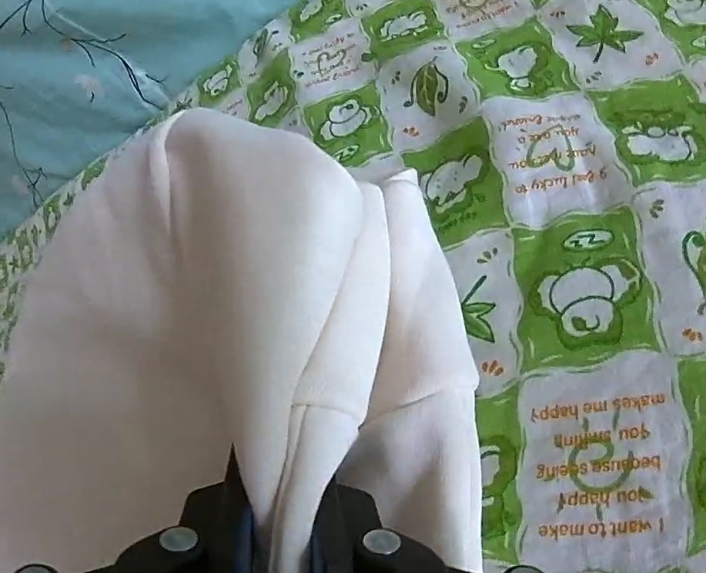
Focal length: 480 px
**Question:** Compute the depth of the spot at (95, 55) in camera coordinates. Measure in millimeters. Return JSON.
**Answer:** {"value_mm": 294}

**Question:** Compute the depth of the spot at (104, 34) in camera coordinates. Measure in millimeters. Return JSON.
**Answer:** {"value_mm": 280}

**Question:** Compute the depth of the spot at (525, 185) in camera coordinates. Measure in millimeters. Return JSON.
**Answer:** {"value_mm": 143}

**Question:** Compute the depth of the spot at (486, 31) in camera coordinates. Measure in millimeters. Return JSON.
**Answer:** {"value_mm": 173}

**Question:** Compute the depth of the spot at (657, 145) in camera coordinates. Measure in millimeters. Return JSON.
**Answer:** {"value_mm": 121}

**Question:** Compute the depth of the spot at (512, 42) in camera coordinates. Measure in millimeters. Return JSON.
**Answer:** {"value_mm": 164}

